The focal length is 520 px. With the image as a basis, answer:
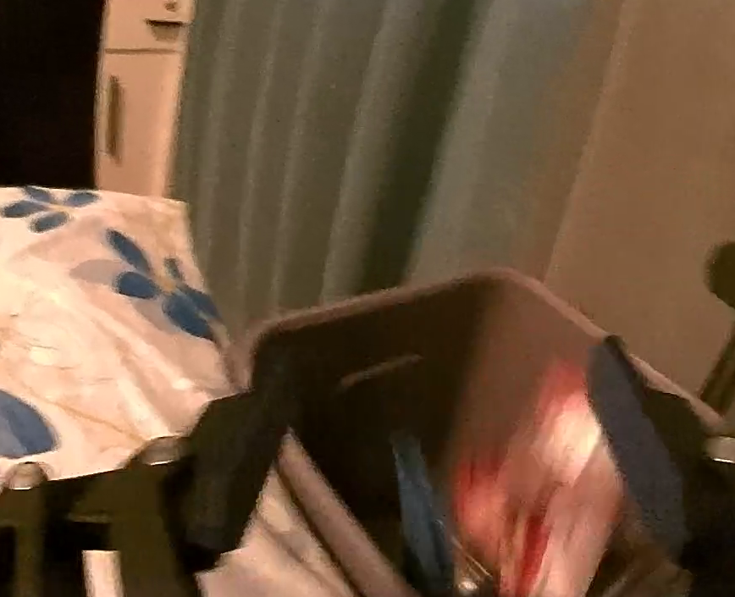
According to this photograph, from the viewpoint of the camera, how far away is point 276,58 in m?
0.720

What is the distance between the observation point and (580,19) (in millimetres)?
394

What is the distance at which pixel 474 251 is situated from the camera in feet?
1.871

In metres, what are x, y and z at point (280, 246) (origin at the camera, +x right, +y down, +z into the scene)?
(-0.136, -0.078, 0.799)

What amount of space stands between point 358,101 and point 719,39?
43.1 cm

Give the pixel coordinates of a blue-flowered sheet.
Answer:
[13,292]

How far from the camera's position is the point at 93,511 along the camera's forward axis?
74mm

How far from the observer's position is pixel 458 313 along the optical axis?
373 mm

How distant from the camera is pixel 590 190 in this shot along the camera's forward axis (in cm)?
40.0

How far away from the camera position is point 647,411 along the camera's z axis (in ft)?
0.282

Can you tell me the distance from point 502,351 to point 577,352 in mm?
67

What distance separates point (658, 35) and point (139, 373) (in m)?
0.420

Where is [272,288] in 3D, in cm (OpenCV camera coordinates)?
(-15.9, -1.5, 85.6)

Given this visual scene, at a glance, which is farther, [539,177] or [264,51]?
[264,51]

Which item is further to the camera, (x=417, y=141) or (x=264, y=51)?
(x=264, y=51)

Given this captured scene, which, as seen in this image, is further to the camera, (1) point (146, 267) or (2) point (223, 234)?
(2) point (223, 234)

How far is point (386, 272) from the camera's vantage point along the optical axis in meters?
0.708
